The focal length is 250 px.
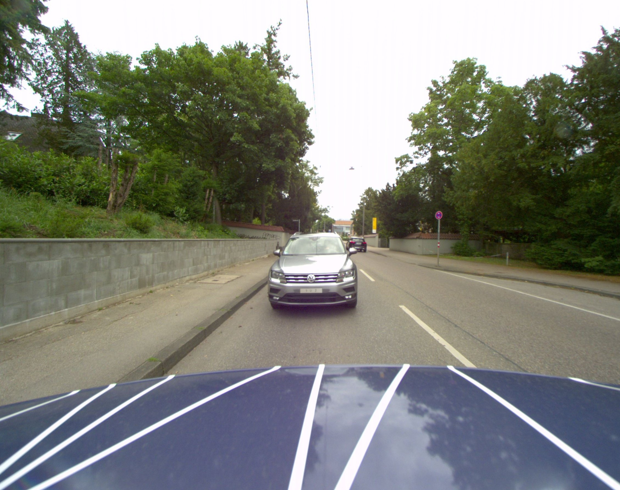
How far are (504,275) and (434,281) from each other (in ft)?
14.1

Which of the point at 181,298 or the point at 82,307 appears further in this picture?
the point at 181,298

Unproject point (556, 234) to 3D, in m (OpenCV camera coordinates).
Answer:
(12.98, -0.55, 12.44)

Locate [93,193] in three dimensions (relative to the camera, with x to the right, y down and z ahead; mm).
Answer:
(-7122, -1710, 8629)

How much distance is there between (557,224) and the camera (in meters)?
11.6

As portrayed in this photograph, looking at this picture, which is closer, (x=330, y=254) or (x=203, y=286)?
(x=330, y=254)

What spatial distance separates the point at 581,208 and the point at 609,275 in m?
2.95

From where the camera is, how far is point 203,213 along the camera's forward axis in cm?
1304

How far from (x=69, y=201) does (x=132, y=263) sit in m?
4.59

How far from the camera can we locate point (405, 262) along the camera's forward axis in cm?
1671

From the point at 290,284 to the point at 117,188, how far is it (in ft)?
22.9

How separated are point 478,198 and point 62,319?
57.0 feet

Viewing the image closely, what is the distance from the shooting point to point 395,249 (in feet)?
94.5

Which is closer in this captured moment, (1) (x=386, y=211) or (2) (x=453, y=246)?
(2) (x=453, y=246)

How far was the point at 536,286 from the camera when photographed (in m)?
8.66

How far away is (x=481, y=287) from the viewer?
27.3 feet

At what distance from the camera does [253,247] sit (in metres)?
14.3

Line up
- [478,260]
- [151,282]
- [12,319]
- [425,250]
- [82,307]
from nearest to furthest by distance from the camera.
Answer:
[12,319]
[82,307]
[151,282]
[478,260]
[425,250]

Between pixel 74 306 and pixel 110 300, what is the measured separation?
0.68m

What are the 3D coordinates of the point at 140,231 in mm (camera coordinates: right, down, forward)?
(-4933, -402, 7615)

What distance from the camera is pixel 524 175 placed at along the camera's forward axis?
1376cm

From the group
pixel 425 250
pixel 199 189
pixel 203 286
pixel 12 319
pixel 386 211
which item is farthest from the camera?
pixel 386 211

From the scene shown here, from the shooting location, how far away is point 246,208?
18.8 m
